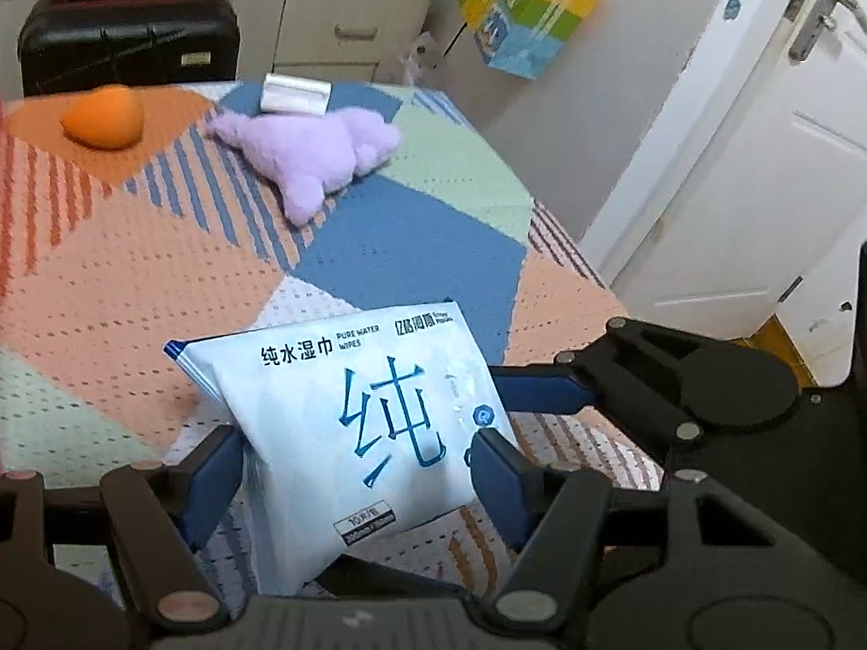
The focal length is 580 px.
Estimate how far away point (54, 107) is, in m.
0.359
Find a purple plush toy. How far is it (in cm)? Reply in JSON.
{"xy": [309, 157], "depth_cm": 33.2}
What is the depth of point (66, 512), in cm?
8.7
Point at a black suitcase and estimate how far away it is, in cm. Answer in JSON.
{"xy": [173, 35], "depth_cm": 77.8}
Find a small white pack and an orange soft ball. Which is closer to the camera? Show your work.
Small white pack: pixel (357, 415), depth ≈ 17.2 cm
Orange soft ball: pixel (104, 119), depth ≈ 32.2 cm
Compare the depths: 17.2 < 32.2
Closer: small white pack
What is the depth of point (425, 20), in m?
1.220
